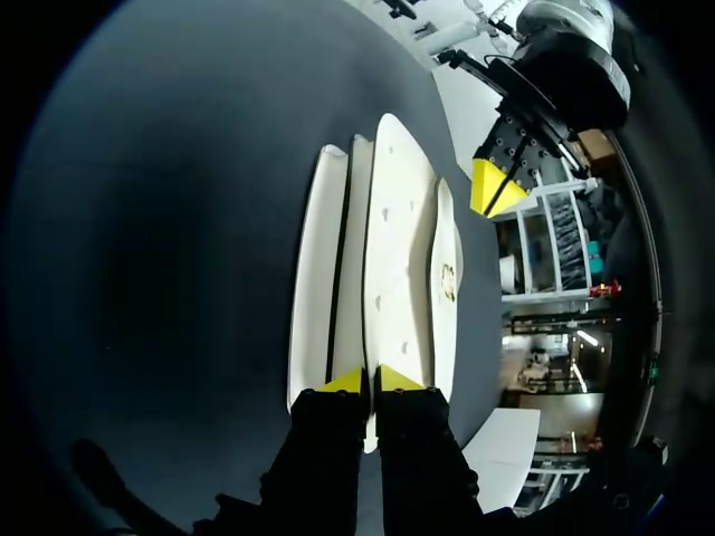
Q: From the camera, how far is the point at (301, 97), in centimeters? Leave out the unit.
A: 15.2
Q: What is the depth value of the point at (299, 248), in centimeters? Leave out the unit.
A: 14.7
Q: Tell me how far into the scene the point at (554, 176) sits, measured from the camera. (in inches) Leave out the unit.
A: 78.9
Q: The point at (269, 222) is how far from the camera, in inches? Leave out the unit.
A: 5.2
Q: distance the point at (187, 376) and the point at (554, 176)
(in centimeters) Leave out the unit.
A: 325.1
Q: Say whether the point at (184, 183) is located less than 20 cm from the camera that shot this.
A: yes
